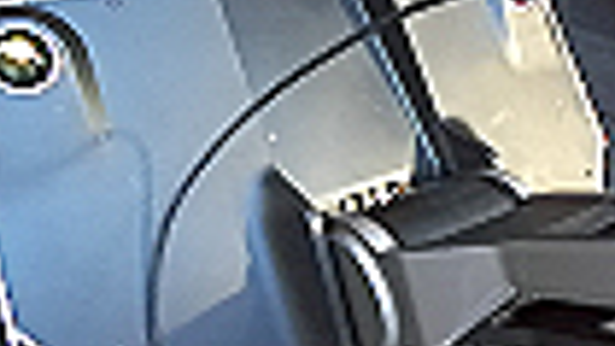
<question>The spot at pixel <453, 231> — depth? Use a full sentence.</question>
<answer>The spot at pixel <453, 231> lies at roughly 0.393m from the camera.</answer>
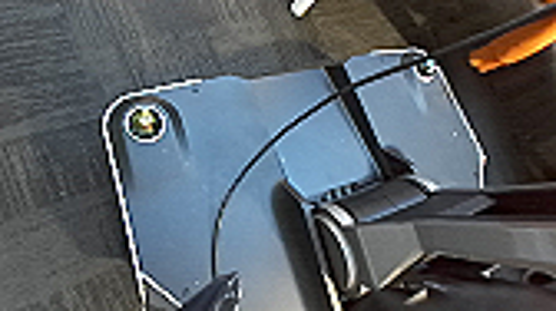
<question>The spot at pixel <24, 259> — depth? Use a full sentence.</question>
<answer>The spot at pixel <24, 259> lies at roughly 0.581m from the camera.</answer>
